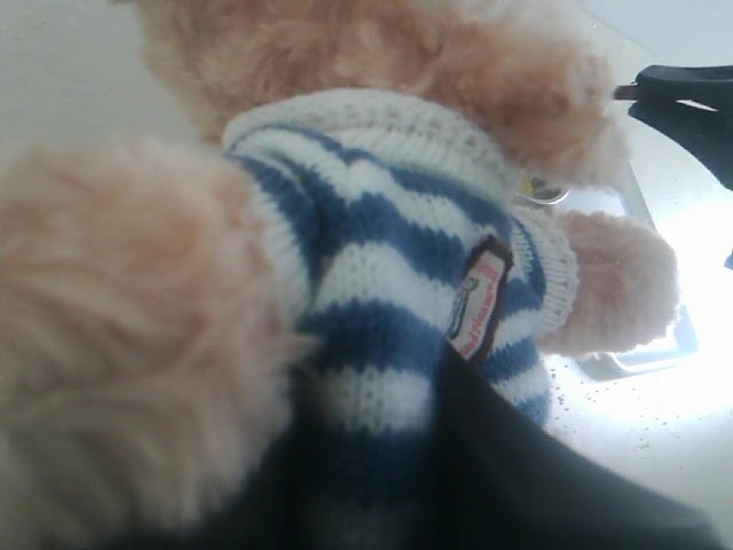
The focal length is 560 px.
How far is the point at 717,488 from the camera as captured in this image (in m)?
0.45

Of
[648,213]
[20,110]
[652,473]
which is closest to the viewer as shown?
[20,110]

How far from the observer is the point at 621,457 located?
37.8 cm

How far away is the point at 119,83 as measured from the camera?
243mm

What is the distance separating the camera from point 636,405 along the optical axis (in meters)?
0.42

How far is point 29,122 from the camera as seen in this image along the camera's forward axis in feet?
0.70

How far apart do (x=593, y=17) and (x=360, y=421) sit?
2.681ft

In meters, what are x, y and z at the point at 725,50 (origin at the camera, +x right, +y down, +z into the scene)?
(0.593, -0.326, 0.933)

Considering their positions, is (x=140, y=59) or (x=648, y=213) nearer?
(x=140, y=59)

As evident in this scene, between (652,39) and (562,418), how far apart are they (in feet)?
2.32

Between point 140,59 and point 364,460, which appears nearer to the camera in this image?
point 364,460

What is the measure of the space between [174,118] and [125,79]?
2.5cm

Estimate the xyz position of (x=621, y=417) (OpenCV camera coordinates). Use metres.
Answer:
(0.179, 0.117, 0.397)

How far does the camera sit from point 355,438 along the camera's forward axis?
7.1cm

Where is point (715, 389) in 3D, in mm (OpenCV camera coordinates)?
(320, 127, 520)

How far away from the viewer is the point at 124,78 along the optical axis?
245 millimetres

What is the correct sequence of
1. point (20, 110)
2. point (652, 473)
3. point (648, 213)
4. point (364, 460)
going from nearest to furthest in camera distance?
point (364, 460)
point (20, 110)
point (652, 473)
point (648, 213)

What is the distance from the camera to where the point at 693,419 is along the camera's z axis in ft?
1.53

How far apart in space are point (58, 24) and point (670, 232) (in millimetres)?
592

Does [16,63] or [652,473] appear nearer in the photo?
[16,63]

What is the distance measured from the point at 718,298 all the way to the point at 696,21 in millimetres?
457

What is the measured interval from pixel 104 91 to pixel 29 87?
28 mm

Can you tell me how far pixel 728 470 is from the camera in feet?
1.56
